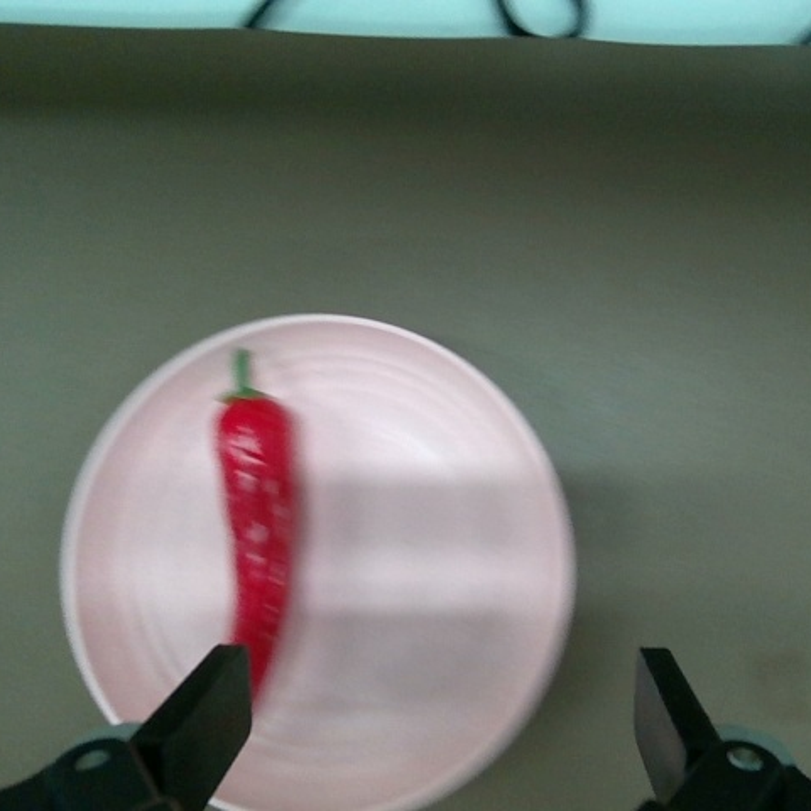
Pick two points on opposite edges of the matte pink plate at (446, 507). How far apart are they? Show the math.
Actual span ≈ 20.2 cm
Edges: (61, 562), (573, 562)
Apparent span = 573 - 61 = 512 px
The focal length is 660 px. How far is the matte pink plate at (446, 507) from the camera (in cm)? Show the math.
Distance from the camera = focal length × actual span / apparent span = 660 × 20.2 / 512 = 26.0 cm
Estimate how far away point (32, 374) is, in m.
0.292
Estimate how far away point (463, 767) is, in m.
0.254
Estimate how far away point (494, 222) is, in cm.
29.5
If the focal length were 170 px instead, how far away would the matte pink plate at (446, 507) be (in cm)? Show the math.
Distance from the camera = focal length × actual span / apparent span = 170 × 20.2 / 512 = 6.7 cm
